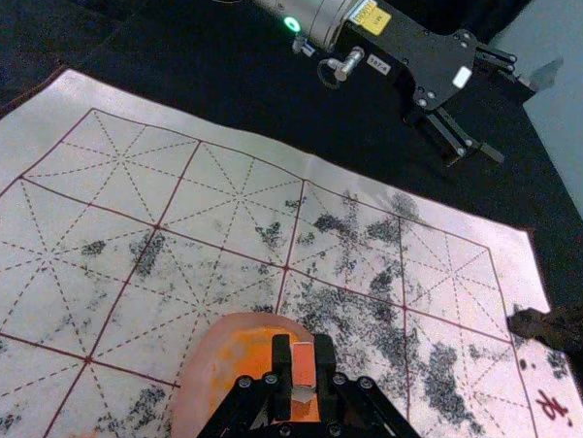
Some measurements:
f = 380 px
(1) Find the distance between the dish at (194,388) and the camera.
A. 0.20 m
B. 1.39 m
C. 0.73 m
D. 0.39 m
Solution: A
(2) How far apart, point to point, are the block at (304,365) and the spot at (485,374)?
A. 0.06 m
B. 0.13 m
C. 0.09 m
D. 0.20 m
Solution: D
(3) Answer this for the image: the block at (304,365) closer to the camera than the spot at (485,374)?
A. Yes
B. No
Solution: A
(4) What's farther from the viewpoint: the spot at (238,241) or the spot at (513,193)?
A. the spot at (238,241)
B. the spot at (513,193)
Solution: B
(5) Depth-wise, which is further back, the spot at (372,157) or the spot at (158,111)?
A. the spot at (158,111)
B. the spot at (372,157)
Solution: B
(6) depth from camera for the spot at (537,228)
A. 0.42 m
B. 0.25 m
Solution: A
